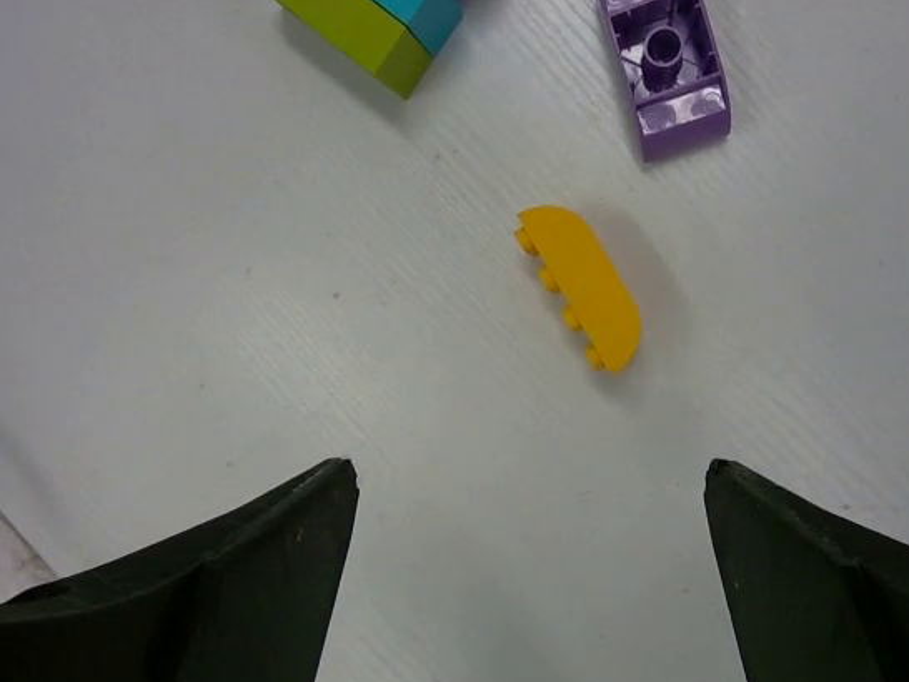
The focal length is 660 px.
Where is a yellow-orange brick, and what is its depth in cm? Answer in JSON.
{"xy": [583, 288], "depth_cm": 21.8}
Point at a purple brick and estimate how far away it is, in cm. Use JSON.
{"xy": [666, 69], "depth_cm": 21.6}
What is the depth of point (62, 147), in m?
0.274
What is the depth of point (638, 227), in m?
0.243
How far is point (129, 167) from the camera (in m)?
0.270
